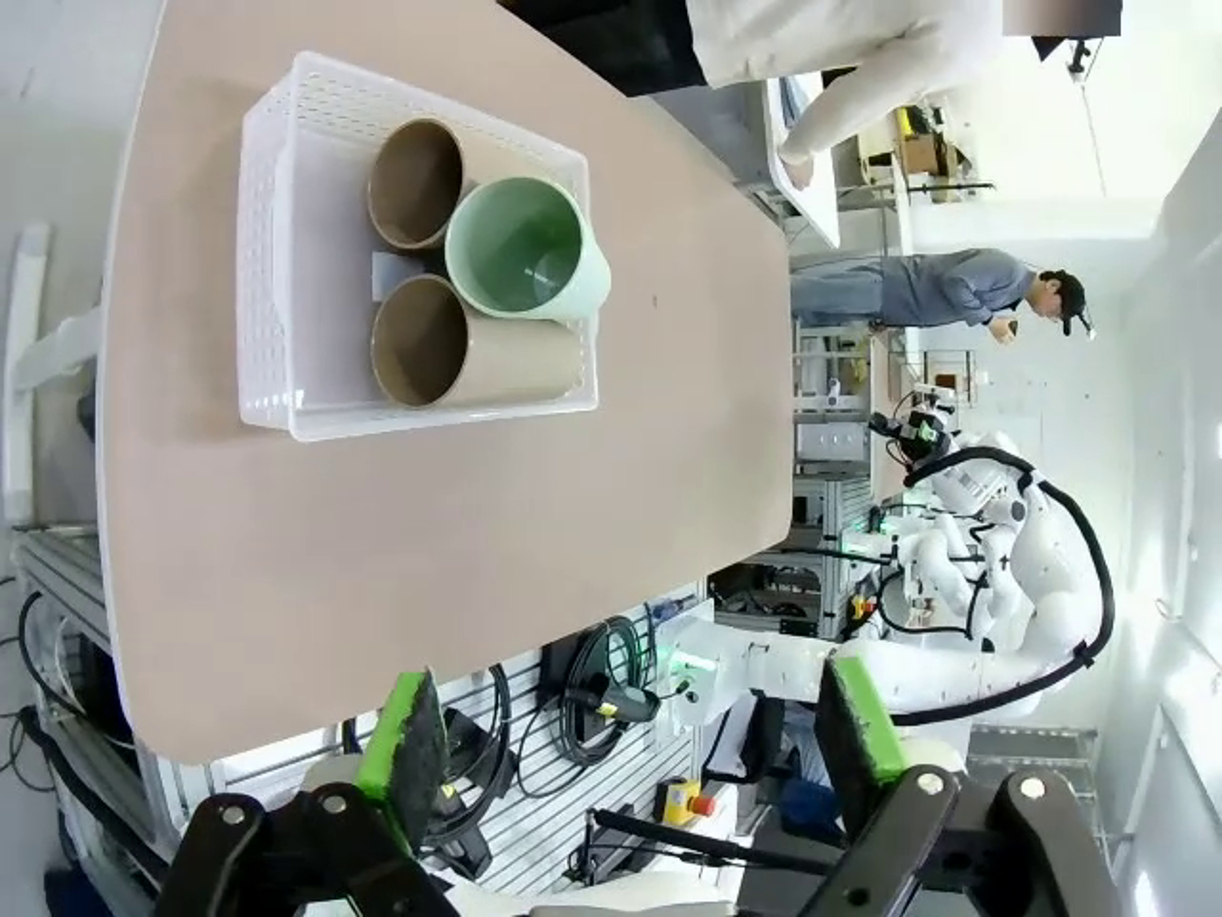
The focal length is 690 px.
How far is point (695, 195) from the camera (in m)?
0.882
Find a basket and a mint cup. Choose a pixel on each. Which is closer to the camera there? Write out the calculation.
Basket: at (316, 132), depth ≈ 39.0 cm
Mint cup: at (524, 256), depth ≈ 43.0 cm
Compare the depths: 39.0 < 43.0
Answer: basket
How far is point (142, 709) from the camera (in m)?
0.303
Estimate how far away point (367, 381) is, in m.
0.446
